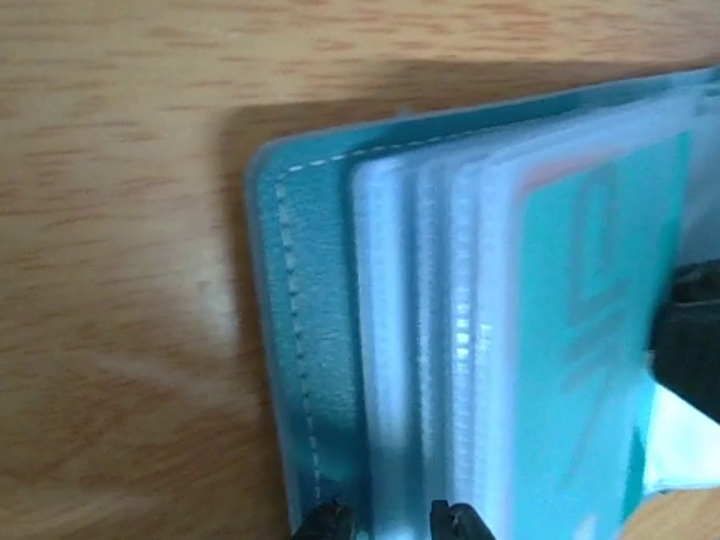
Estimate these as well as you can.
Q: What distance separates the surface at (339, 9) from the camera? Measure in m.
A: 0.080 meters
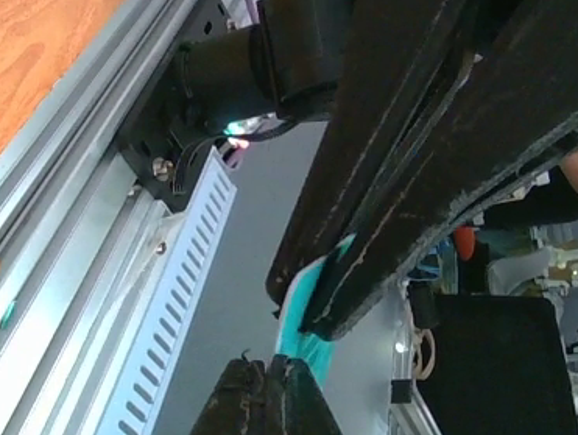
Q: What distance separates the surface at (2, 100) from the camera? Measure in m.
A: 0.289 meters
